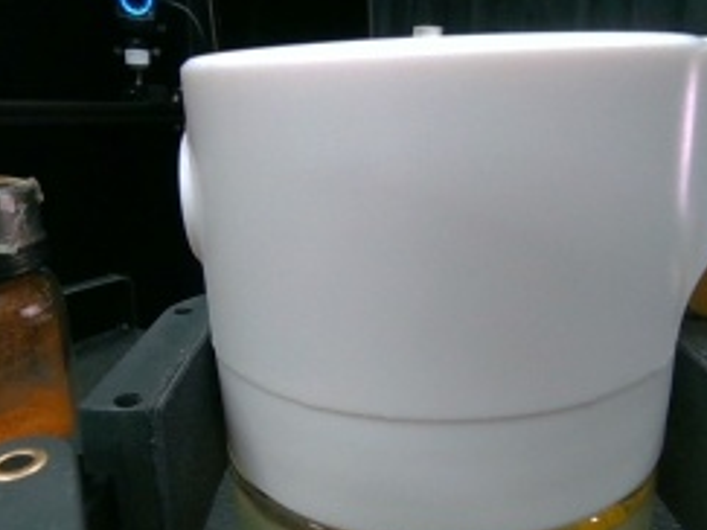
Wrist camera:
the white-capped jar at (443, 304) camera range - 5.8 centimeters
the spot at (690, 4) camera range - 233.3 centimeters
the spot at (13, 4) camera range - 97.2 centimeters
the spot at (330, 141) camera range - 5.5 centimeters
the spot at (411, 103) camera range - 5.2 centimeters
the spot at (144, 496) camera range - 6.9 centimeters
